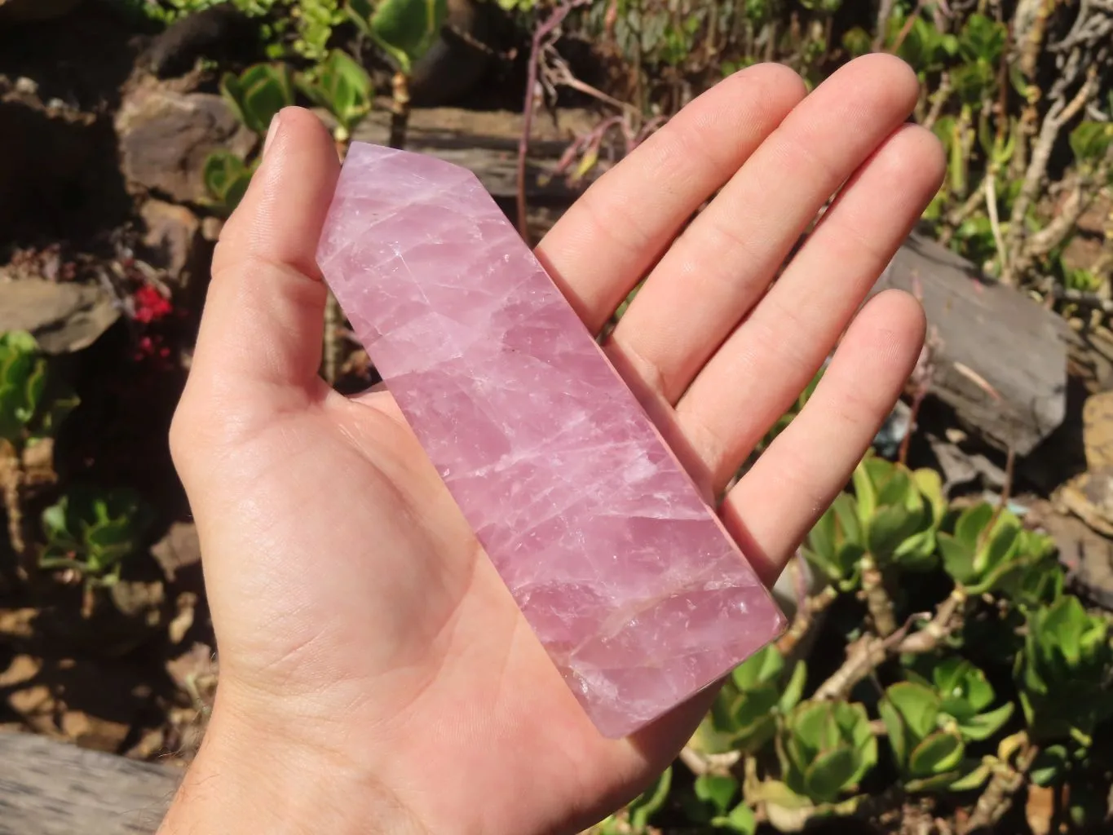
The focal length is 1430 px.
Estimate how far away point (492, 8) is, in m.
1.025
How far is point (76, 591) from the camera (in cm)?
68.9
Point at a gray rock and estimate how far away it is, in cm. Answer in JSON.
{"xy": [176, 139], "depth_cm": 80.2}
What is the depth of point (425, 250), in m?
0.484
